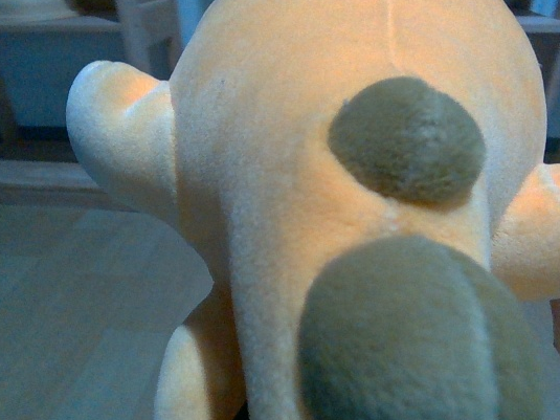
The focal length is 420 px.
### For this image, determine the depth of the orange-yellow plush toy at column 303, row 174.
It's 6.4 cm away.

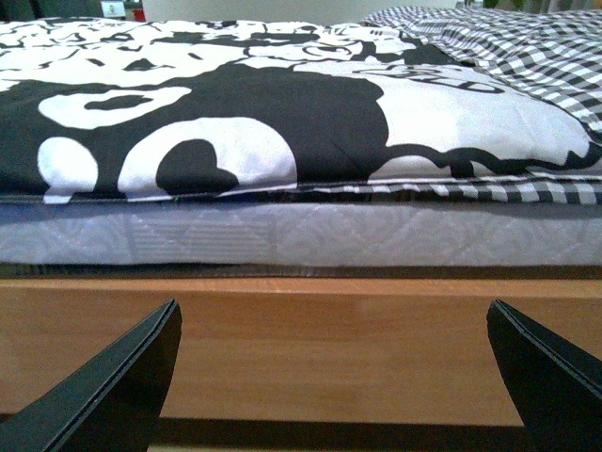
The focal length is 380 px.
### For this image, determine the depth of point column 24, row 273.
It's 26.5 cm away.

